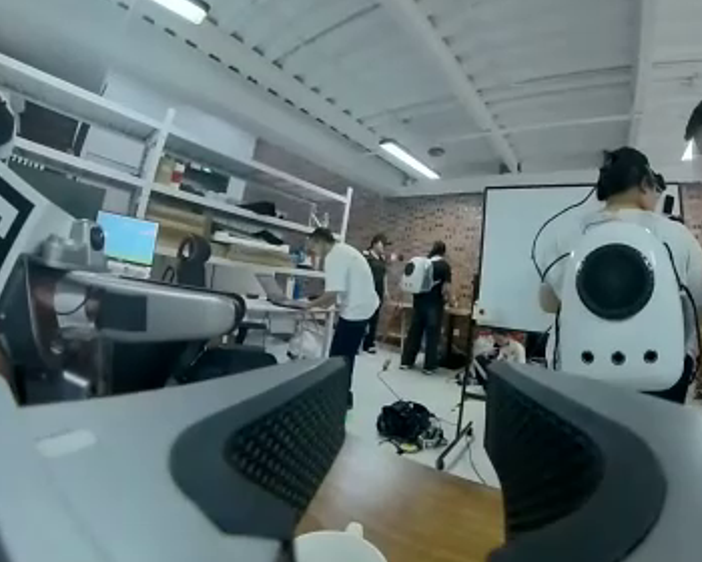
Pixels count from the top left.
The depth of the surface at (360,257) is 240.0cm.
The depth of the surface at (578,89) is 173.6cm.
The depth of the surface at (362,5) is 159.1cm.
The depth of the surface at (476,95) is 222.9cm.
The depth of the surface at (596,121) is 185.1cm.
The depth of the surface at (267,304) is 241.6cm.
